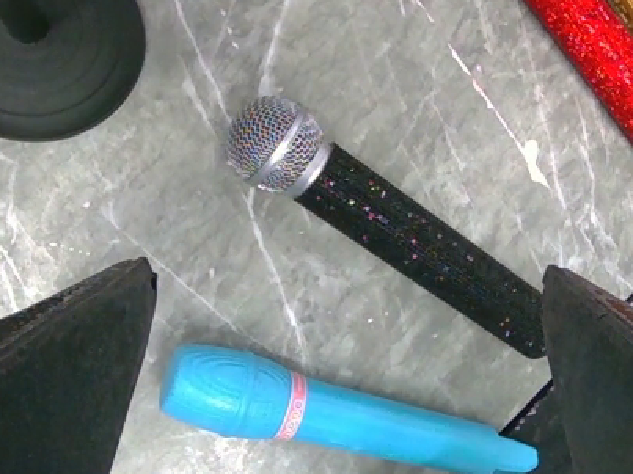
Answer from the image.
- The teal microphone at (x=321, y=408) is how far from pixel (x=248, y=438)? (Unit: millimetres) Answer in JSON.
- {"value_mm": 41}
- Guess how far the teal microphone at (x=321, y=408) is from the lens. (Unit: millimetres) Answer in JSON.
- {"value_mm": 371}
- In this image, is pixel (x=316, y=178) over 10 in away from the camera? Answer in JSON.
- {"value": true}
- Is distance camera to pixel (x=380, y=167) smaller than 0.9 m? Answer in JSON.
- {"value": true}
